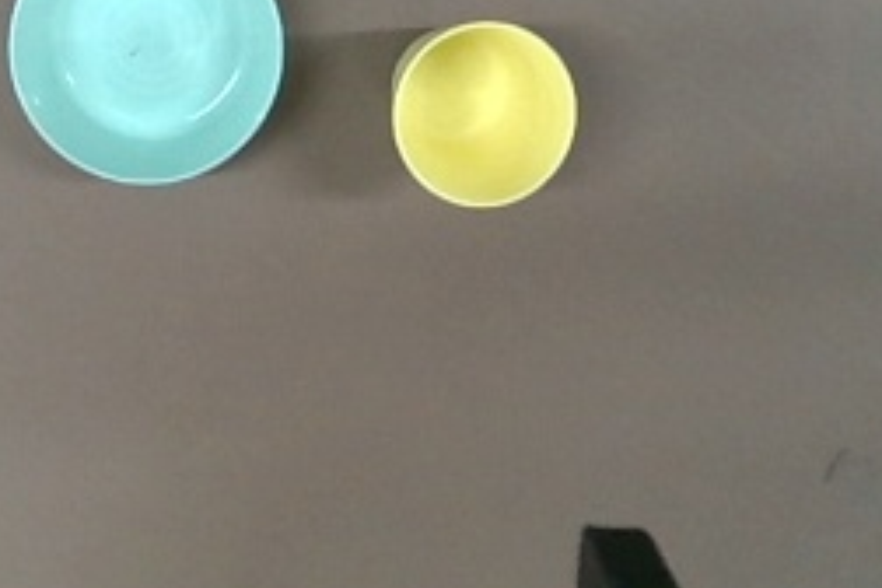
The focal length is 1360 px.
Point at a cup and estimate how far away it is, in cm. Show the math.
Pixel: (481, 113)
Opposite edges: (390, 115), (579, 115)
Apparent span = 579 - 390 = 189 px
Real span ~ 8.3 cm
Depth = focal length * real span / apparent span = 1360 * 8.3 / 189 = 59.7 cm
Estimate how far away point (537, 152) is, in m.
0.595
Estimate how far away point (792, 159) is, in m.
0.654
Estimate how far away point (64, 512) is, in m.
0.671
